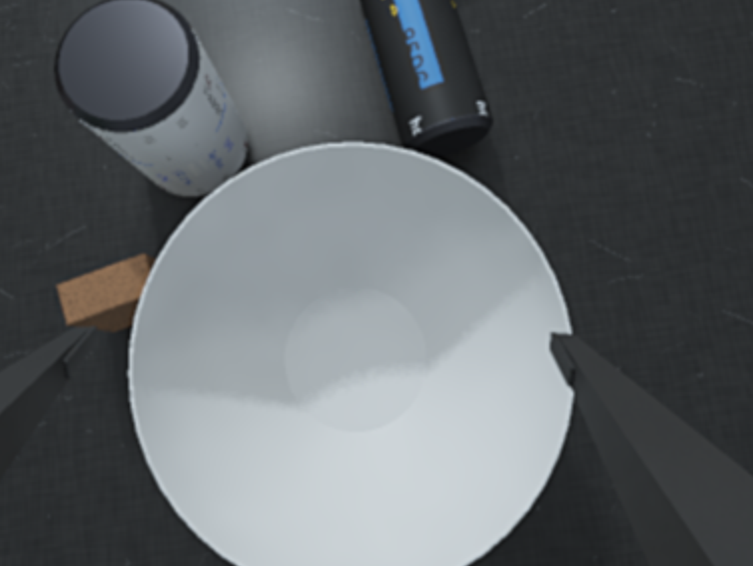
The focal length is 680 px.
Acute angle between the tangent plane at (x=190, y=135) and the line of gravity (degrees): 0
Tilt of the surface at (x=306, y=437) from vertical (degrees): 46
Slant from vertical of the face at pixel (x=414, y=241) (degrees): 38
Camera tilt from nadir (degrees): 7
